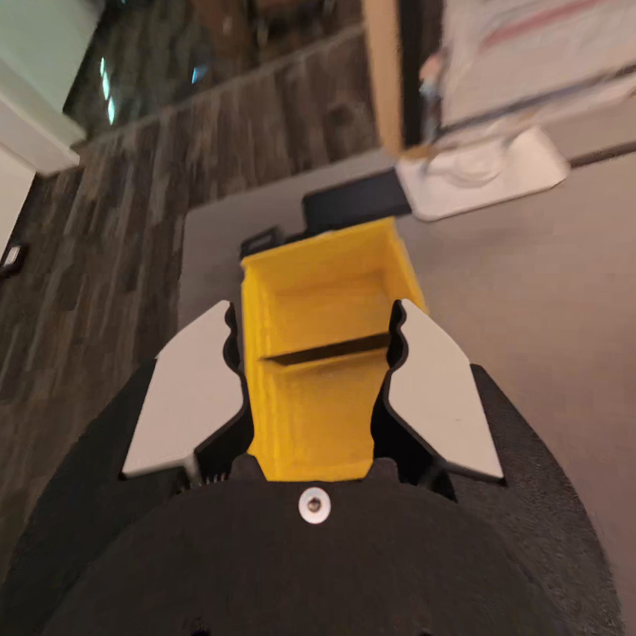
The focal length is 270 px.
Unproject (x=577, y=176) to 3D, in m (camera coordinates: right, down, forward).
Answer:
(0.399, -0.217, 0.410)

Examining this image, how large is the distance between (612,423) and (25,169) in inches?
150.19

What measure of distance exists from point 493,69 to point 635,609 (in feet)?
1.770

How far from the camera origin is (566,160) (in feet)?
1.395

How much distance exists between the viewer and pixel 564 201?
40.1 cm

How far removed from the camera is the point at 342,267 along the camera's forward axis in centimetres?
40.8

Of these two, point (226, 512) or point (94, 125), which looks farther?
point (94, 125)

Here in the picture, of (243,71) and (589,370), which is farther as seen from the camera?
(243,71)

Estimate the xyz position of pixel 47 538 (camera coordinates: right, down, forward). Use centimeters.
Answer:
(-4.8, 3.9, 4.8)

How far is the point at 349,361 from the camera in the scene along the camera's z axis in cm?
39.0

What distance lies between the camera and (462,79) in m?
0.283

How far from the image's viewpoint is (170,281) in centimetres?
156.2

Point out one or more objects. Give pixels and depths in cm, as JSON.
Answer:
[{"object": "empty yellow bin", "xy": [327, 275], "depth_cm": 42.1}, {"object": "grey table", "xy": [516, 309], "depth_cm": 36.3}]

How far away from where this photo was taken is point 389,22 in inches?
9.98

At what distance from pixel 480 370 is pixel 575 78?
1.324 feet

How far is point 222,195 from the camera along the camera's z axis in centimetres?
171.9

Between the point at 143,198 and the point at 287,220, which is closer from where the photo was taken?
the point at 287,220

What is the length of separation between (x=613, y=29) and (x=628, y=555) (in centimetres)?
51.2
